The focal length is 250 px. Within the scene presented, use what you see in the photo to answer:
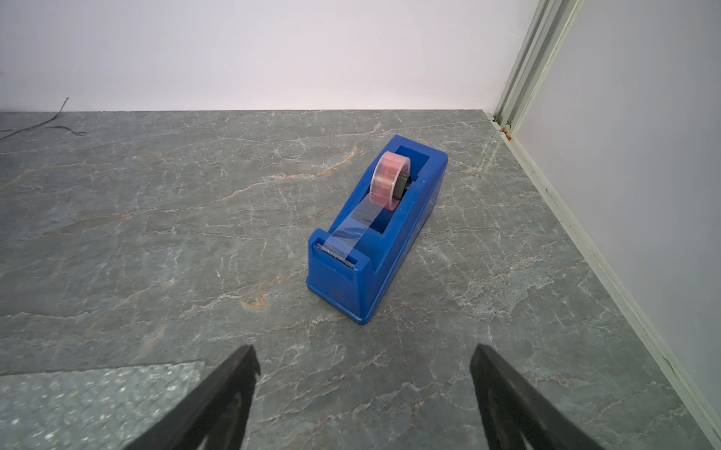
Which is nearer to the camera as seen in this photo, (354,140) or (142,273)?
(142,273)

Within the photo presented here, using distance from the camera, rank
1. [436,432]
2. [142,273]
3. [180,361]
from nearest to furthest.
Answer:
[436,432] → [180,361] → [142,273]

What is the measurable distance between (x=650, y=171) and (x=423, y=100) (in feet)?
0.951

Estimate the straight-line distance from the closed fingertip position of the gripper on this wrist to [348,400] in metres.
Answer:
0.099

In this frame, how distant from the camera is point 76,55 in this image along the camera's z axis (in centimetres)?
36.5

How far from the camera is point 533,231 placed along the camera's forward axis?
266mm

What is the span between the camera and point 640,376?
0.599 ft

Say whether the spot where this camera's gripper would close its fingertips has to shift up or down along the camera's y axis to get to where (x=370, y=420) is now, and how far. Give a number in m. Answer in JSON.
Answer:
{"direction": "down", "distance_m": 0.072}

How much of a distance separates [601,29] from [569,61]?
0.134 ft

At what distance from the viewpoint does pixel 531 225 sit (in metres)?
0.271

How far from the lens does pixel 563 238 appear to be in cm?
26.2

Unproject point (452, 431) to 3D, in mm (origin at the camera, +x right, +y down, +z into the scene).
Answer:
(58, 127, 161)

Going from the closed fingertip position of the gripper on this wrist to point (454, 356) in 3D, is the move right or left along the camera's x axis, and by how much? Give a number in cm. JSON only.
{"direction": "right", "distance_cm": 6.8}

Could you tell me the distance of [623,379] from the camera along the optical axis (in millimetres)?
181

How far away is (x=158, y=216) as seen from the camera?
269 mm

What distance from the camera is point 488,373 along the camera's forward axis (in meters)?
0.085

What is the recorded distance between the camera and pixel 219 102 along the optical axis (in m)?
0.410

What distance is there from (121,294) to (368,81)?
1.262 feet

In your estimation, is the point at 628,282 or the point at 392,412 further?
the point at 628,282

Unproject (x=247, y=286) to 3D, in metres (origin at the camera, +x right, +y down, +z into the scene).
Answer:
(-0.100, 0.055, 0.221)

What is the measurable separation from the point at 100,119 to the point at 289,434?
50.4 centimetres

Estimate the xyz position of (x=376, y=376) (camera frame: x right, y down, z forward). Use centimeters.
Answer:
(1.0, 10.5, 17.9)

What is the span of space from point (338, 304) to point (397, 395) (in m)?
0.070

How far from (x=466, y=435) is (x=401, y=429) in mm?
41

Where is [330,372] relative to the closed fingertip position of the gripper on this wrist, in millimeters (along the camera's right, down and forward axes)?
(-23, 52, 85)

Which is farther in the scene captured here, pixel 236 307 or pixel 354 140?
pixel 354 140

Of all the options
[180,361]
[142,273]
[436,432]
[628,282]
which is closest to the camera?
[436,432]
